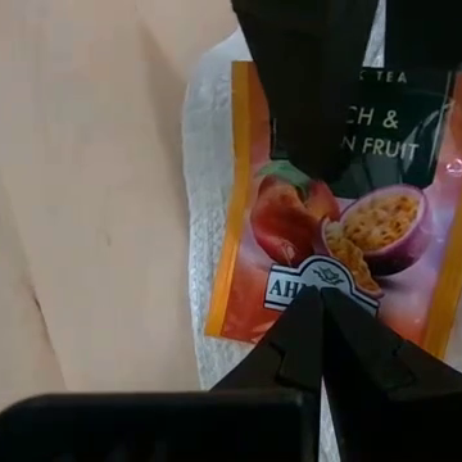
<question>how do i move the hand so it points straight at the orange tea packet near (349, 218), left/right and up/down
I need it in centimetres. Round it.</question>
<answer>right by 1 cm, then up by 2 cm</answer>
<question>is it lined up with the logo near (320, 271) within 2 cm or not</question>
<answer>yes</answer>
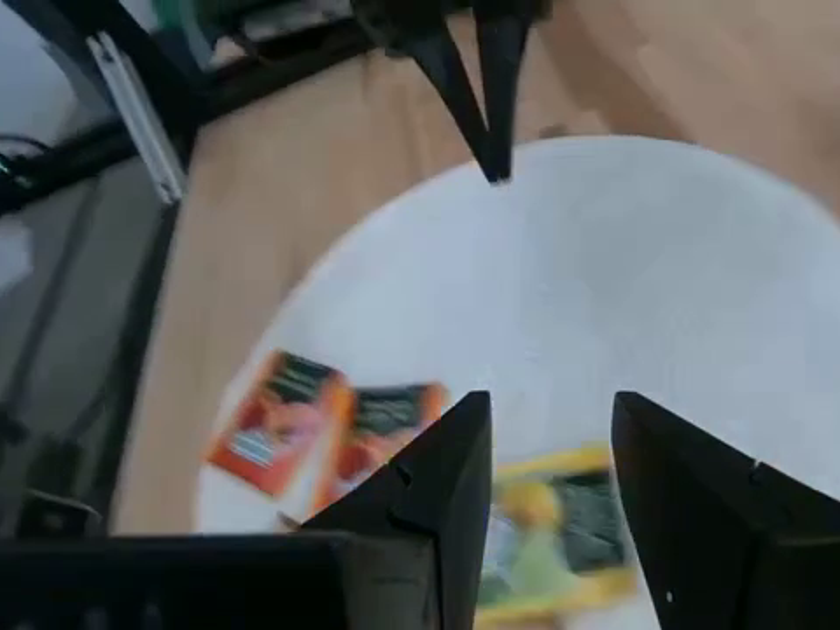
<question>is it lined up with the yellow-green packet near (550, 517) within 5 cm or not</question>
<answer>no</answer>
